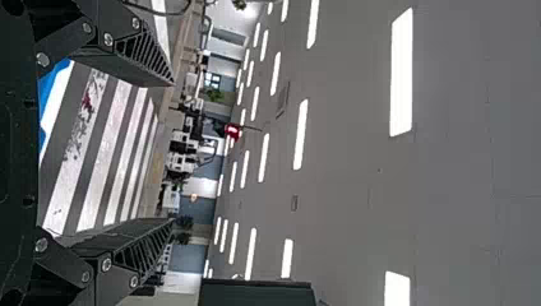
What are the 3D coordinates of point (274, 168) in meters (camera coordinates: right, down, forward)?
(0.081, 0.373, 5.942)

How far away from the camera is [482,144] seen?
5.666ft

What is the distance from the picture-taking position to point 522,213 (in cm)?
145.7

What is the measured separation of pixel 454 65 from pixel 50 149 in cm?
302.1

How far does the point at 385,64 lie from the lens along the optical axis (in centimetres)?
285.2

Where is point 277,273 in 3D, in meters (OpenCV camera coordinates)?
(0.107, 2.076, 4.679)

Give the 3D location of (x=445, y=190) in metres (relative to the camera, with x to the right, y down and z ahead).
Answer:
(1.223, 0.274, 1.919)

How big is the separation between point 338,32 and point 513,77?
284.0 centimetres

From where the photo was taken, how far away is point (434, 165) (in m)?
2.051

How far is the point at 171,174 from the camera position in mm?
9593

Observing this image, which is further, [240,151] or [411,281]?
[240,151]

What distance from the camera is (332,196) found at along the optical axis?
134.14 inches

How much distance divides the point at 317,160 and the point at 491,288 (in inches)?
102.76

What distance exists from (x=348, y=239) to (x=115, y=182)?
311.5 cm

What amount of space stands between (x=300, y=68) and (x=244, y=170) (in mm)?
4615

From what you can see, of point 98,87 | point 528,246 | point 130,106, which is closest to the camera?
point 528,246

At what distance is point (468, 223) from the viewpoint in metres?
1.713

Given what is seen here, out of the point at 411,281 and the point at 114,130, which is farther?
the point at 114,130

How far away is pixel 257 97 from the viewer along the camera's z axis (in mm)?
9281

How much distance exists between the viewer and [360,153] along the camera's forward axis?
118.25 inches

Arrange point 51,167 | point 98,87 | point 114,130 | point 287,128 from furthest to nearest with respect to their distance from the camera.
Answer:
1. point 287,128
2. point 114,130
3. point 98,87
4. point 51,167

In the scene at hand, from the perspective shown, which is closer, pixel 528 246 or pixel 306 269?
pixel 528 246

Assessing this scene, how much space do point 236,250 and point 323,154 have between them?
17.777 ft
